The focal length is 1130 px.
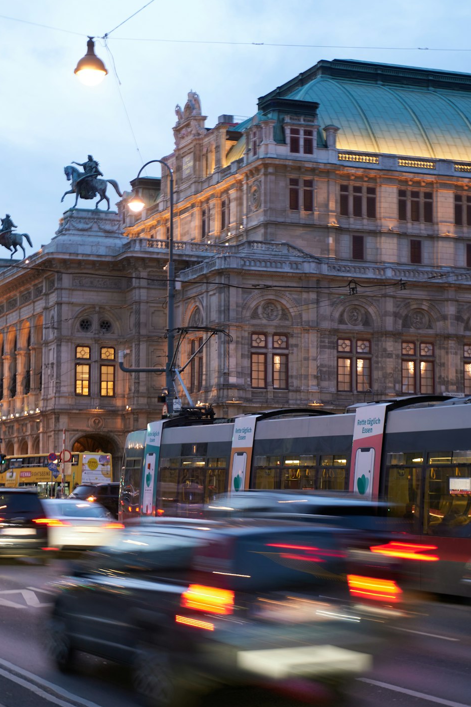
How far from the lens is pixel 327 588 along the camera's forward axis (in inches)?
370

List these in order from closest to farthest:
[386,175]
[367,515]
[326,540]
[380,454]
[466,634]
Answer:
1. [326,540]
2. [367,515]
3. [466,634]
4. [380,454]
5. [386,175]

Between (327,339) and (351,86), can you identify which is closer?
(327,339)

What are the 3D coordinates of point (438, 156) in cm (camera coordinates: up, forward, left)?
(1306, 7527, -1344)

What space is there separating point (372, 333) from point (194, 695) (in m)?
56.1

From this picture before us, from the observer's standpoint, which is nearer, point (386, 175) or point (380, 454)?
point (380, 454)

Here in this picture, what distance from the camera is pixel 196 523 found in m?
10.3

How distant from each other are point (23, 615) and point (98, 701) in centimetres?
595

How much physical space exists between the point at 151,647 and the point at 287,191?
6175 centimetres

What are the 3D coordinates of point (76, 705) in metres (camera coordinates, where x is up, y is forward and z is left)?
(-2.98, 9.60, 1.35)

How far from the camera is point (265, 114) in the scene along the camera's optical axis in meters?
71.2

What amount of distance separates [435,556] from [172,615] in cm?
1181

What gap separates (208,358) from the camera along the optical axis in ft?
206

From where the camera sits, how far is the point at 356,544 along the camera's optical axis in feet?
32.5

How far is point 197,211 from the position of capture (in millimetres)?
78468

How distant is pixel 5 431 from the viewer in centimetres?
7981

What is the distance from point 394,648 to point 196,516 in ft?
10.8

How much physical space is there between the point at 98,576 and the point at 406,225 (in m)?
64.0

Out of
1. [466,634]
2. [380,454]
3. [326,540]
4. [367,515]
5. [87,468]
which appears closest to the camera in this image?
[326,540]

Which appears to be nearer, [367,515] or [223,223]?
[367,515]

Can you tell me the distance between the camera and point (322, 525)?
33.2 ft

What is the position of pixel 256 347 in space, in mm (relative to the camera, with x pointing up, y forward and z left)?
(331, 62161, -1170)

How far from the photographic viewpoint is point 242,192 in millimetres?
72291
